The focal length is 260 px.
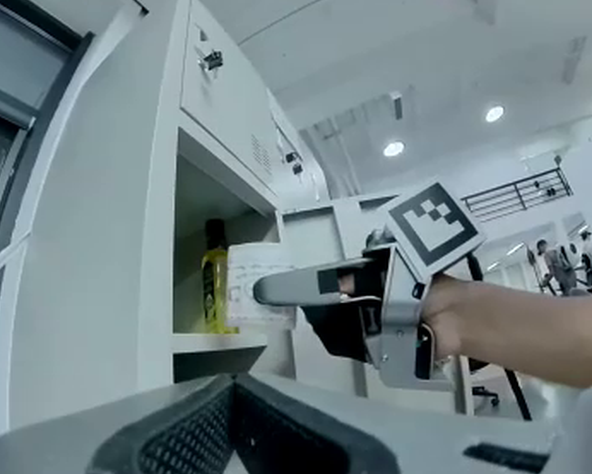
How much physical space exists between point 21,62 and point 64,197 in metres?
1.19

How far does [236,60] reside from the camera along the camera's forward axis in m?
0.53

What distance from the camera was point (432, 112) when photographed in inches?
198.55

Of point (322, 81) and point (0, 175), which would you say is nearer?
point (0, 175)

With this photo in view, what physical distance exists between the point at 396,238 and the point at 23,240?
611 mm

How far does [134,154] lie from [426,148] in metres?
7.01

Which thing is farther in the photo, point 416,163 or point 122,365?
point 416,163

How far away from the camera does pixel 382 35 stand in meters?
1.64

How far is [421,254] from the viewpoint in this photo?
7.31 inches

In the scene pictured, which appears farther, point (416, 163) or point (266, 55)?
point (416, 163)

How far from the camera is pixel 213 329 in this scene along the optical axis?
0.37 m

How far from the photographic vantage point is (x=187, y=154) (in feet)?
0.93

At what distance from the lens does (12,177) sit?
483mm

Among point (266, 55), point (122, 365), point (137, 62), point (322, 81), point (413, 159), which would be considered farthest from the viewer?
point (413, 159)

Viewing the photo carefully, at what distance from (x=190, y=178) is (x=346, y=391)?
1.275 feet

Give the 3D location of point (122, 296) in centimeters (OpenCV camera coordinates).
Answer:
(-12.5, 4.5, 15.7)

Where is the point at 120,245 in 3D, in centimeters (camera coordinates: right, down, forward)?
(-14.0, 0.6, 17.6)

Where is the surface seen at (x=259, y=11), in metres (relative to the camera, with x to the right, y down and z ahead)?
(-0.146, -1.432, 1.345)

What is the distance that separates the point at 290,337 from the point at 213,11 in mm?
1837

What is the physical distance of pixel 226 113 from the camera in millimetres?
380

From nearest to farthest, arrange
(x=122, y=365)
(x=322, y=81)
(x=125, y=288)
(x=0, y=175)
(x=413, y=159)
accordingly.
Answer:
(x=122, y=365)
(x=125, y=288)
(x=0, y=175)
(x=322, y=81)
(x=413, y=159)

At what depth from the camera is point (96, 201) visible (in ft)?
0.73

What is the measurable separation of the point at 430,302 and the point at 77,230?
1.163 ft
